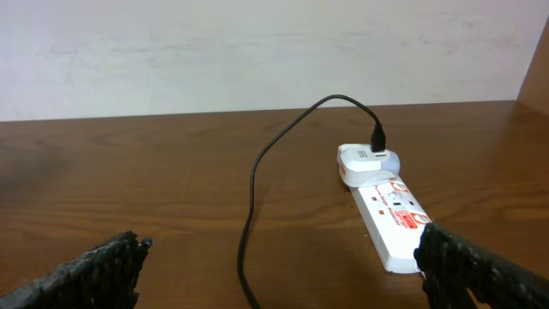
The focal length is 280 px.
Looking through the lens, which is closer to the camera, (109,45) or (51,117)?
(109,45)

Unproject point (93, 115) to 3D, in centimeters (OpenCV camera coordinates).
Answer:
(-39.7, -8.4, 61.4)

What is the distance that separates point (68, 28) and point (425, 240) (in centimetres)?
67.0

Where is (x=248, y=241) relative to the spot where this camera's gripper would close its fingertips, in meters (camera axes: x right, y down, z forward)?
(-0.026, 0.064, 0.216)

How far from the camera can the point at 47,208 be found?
0.371 meters

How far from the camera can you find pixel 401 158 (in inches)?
17.26

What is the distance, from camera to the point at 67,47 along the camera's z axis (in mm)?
541

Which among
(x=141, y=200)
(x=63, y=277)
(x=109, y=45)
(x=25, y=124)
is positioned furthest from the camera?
(x=25, y=124)

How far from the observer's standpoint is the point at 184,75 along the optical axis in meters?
0.577

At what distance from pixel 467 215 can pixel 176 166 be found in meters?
0.408

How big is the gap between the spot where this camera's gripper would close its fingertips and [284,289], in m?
0.189

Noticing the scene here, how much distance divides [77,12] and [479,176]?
72.9 cm

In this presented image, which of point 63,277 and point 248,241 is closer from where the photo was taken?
point 63,277

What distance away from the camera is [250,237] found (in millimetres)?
315

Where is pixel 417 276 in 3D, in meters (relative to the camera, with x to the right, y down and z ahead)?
(0.139, 0.118, 0.263)

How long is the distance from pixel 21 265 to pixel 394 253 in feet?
1.263

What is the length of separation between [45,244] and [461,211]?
49.3 cm

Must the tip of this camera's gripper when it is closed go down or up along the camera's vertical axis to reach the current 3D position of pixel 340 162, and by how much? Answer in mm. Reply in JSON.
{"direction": "up", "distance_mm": 23}

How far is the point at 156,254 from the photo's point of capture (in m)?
0.299

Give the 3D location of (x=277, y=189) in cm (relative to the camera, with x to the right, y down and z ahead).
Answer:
(0.8, 5.0, 38.6)

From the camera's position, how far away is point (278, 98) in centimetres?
60.9

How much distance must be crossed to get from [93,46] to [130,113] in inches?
5.77

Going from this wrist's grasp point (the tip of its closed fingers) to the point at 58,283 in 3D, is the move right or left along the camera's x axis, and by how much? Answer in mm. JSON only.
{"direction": "left", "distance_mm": 50}

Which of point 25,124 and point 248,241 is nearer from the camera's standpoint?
point 248,241

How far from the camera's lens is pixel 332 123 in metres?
0.555

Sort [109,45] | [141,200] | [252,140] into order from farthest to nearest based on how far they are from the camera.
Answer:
[109,45]
[252,140]
[141,200]

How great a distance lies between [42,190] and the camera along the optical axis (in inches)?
15.94
